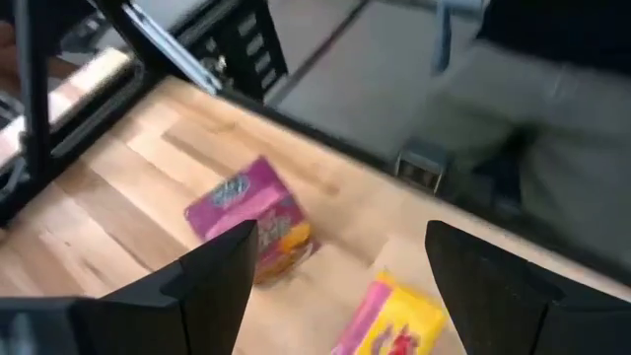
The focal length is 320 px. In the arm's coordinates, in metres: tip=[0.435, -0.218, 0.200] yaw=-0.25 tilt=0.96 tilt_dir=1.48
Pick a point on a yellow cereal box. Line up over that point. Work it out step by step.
Yellow cereal box: at (394, 320)
Going straight down, the gripper lands at: (370, 297)
Gap right in the image ~ 0.012 m
Gap up in the image ~ -0.014 m
Image right, in the arm's axes = (cos(yaw), sin(yaw)) = (cos(-0.25), sin(-0.25)) = (0.969, -0.247)
Image up, in the arm's axes = (-sin(yaw), cos(yaw)) = (0.247, 0.969)
Move = gap right * image right + gap up * image up = 0.012 * (0.969, -0.247) + (-0.014) * (0.247, 0.969) = (0.008, -0.017) m
Goal = tip + move = (0.435, -0.218) + (0.008, -0.017) = (0.443, -0.235) m
Distance to move = sqrt(0.008**2 + (-0.017)**2) = 0.019 m
Already lined up (within 0.02 m)? 0.019 < 0.02, so yes
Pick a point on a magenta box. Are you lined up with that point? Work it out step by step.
Magenta box: at (261, 191)
Going straight down, the gripper lands at: (370, 297)
Gap right in the image ~ -0.068 m
Gap up in the image ~ 0.071 m
Image right, in the arm's axes = (cos(yaw), sin(yaw)) = (cos(-0.25), sin(-0.25)) = (0.969, -0.247)
Image up, in the arm's axes = (-sin(yaw), cos(yaw)) = (0.247, 0.969)
Move = gap right * image right + gap up * image up = -0.068 * (0.969, -0.247) + 0.071 * (0.247, 0.969) = (-0.048, 0.086) m
Goal = tip + move = (0.435, -0.218) + (-0.048, 0.086) = (0.387, -0.132) m
Distance to move = sqrt((-0.048)**2 + 0.086**2) = 0.098 m
Lined up (within 0.02 m)? 0.098 >= 0.02, so no
